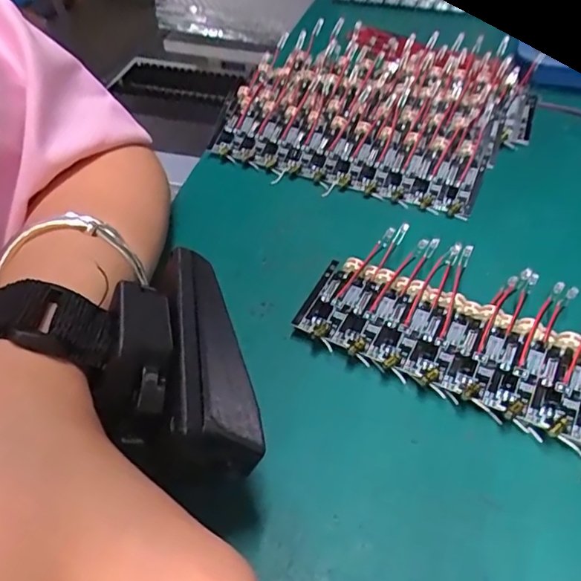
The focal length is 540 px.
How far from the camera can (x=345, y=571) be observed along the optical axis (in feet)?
0.555

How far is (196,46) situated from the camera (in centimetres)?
108.6

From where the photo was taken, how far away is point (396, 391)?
0.215 metres

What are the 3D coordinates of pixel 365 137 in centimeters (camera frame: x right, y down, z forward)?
(4.6, -9.2, 32.5)

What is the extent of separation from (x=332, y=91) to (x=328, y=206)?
0.318 ft

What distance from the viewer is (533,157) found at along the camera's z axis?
1.091 ft

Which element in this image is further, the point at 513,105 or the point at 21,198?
the point at 513,105

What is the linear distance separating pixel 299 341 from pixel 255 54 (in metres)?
0.958

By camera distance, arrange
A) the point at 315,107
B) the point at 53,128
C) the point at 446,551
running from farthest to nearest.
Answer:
the point at 315,107 → the point at 53,128 → the point at 446,551

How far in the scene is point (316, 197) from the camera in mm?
309

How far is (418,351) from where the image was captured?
0.712 feet

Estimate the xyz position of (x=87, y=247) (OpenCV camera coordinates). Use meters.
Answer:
(-0.076, -0.016, 0.201)

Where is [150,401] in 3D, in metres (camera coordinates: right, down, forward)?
(-0.036, 0.028, 0.138)

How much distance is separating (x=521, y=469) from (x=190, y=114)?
0.977 m

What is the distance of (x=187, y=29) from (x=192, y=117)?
23.3 centimetres

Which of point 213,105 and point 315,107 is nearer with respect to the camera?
point 315,107

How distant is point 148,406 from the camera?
13.8 cm

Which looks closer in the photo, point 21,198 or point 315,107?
point 21,198

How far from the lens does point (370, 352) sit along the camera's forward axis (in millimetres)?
218

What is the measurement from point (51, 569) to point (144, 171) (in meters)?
0.200

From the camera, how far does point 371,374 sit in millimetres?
219

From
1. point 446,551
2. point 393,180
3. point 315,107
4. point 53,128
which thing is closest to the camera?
point 446,551

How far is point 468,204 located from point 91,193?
195mm
